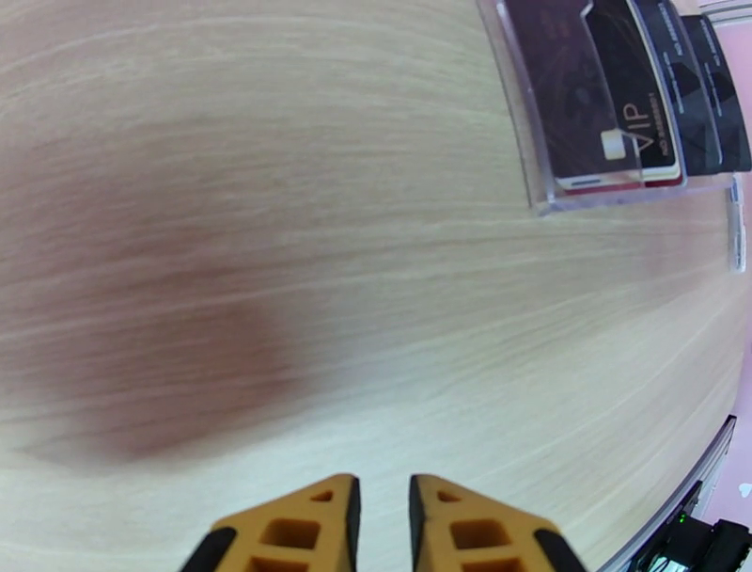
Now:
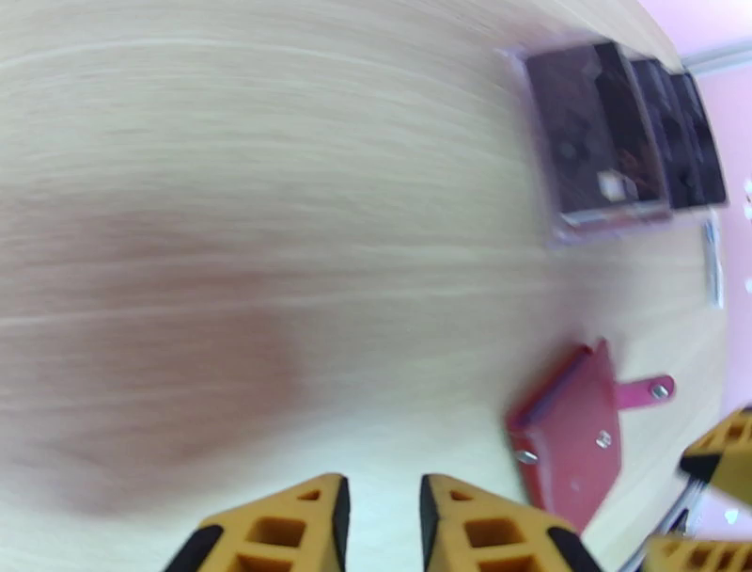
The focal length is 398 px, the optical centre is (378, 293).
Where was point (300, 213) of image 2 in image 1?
[227, 203]
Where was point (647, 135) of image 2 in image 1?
[654, 84]
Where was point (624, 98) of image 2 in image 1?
[625, 41]
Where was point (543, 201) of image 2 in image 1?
[534, 161]
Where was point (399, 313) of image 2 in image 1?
[350, 304]
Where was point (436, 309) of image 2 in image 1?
[397, 295]
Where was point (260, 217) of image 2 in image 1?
[184, 214]
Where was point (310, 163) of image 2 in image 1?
[237, 144]
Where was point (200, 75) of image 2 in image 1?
[117, 69]
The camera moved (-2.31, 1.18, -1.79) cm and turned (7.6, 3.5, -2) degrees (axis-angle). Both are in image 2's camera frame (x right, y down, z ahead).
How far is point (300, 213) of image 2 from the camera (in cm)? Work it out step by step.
Same point in image 1: (227, 203)
Lens distortion: too large to triangulate
Depth ~ 11.9 cm
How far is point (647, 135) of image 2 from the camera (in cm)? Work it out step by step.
Same point in image 1: (654, 84)
Lens distortion: too large to triangulate
Depth ~ 13.8 cm
